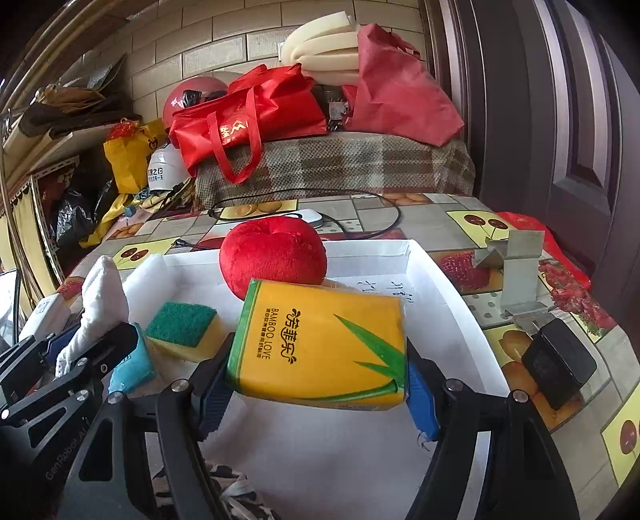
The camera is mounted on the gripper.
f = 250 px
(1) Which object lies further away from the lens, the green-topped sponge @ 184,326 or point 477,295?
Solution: point 477,295
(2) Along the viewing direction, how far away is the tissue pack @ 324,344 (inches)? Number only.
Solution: 3.7
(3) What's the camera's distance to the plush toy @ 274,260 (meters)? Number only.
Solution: 0.136
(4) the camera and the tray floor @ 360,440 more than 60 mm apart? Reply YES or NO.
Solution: YES
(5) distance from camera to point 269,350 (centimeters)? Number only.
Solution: 9.2
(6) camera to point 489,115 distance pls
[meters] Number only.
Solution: 0.421
